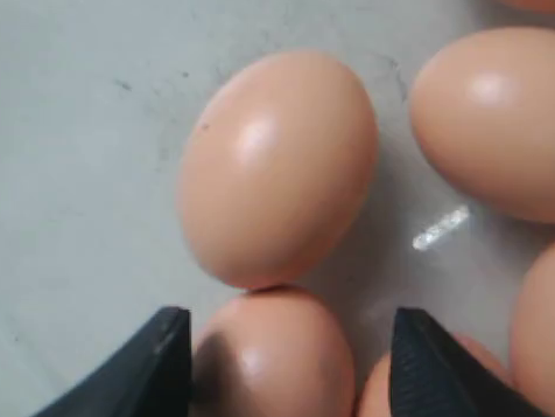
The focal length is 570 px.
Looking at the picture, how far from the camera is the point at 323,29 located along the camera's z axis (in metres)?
0.155

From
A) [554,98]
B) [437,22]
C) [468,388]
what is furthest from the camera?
[437,22]

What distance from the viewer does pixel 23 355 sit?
17.0 centimetres

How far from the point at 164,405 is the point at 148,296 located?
0.069 m

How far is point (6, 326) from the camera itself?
0.558 ft

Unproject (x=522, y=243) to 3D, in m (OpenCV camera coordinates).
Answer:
(0.066, 0.009, 0.154)

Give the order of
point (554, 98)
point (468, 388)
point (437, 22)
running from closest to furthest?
point (468, 388)
point (554, 98)
point (437, 22)

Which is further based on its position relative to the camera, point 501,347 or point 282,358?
point 501,347

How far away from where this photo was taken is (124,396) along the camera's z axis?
83mm

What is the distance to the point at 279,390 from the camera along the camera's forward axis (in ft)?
0.381

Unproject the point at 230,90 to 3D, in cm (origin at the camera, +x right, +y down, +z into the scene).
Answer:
(-1.0, -2.6, 12.6)

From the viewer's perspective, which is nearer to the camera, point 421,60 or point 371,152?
point 371,152

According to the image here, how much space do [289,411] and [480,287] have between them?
0.228 ft

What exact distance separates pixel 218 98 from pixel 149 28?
1.78 inches

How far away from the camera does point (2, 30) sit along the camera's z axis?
0.163 m

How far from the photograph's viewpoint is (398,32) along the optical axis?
0.504ft

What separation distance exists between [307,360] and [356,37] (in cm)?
8.7

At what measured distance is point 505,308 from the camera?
6.12 inches

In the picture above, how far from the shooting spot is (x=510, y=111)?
111 mm

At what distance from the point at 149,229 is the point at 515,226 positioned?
101mm

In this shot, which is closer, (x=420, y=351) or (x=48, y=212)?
(x=420, y=351)

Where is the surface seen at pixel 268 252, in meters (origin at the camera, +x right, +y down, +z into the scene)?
(-0.002, 0.009, 0.118)
